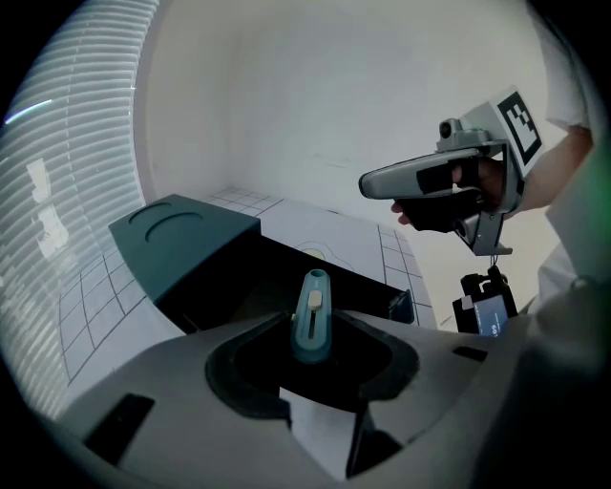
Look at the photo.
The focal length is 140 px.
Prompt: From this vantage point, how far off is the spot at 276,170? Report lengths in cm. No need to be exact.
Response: ~40 cm

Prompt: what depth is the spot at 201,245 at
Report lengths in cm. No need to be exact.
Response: ~13 cm

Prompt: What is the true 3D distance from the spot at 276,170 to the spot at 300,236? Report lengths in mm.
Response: ~249 mm

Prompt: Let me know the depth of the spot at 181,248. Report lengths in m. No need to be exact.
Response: ~0.12 m

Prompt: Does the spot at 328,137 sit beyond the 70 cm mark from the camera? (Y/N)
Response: N

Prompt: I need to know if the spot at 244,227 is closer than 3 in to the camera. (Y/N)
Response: N

